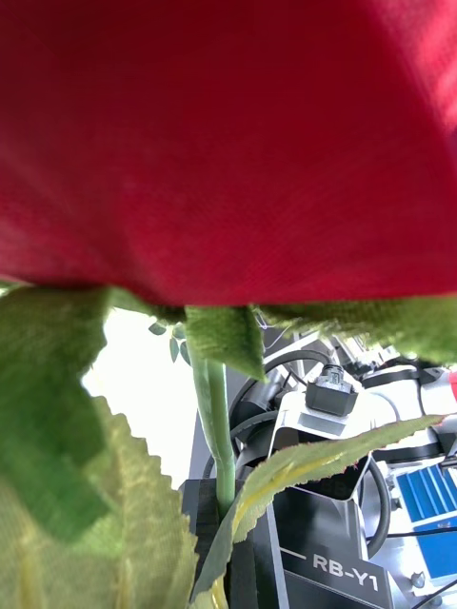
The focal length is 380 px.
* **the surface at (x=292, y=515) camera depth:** 7.9 inches
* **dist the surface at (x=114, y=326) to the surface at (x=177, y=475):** 9.9 inches
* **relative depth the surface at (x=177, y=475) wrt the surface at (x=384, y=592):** 15.7 inches
